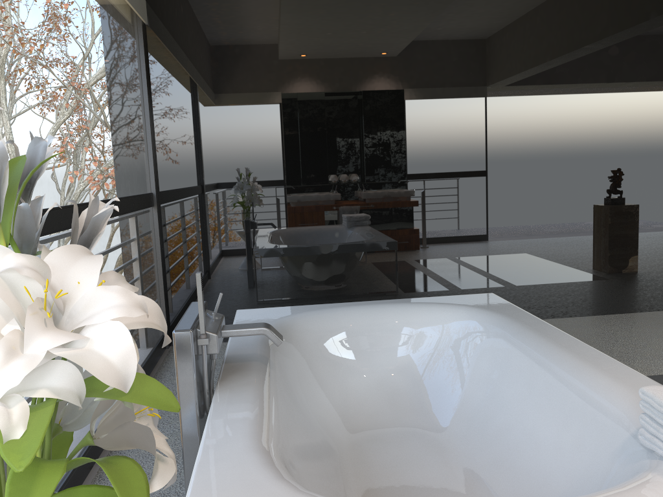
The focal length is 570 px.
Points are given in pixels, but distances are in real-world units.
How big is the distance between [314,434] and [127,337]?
5.69ft

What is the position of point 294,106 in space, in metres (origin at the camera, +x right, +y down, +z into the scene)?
(-0.25, -0.93, 3.93)

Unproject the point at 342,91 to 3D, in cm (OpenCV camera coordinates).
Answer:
(8, -104, 395)

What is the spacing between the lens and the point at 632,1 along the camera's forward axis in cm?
408

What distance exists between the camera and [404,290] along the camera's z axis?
13.6ft

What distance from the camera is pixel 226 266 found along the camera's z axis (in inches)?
158

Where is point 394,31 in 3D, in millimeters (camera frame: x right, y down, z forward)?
(433, -1451, 3938)

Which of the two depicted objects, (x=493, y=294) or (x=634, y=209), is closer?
(x=493, y=294)

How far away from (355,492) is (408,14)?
3127 mm

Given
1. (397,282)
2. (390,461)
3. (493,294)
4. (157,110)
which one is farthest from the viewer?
(397,282)

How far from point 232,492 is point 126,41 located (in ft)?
20.0

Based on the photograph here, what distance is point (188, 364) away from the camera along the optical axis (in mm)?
1737

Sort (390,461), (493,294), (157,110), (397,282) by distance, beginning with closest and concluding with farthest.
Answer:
(390,461) → (493,294) → (157,110) → (397,282)

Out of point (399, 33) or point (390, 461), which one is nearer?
point (390, 461)

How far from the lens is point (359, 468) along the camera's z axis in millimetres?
2218

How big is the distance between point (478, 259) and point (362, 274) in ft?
2.80

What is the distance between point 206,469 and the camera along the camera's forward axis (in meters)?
1.31

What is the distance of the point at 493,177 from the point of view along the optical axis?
4.13 m

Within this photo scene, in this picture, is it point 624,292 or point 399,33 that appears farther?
point 624,292

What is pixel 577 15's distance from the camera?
4049 mm

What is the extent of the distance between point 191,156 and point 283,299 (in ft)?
3.86

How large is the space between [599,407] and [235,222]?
279cm

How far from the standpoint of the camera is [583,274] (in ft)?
14.1
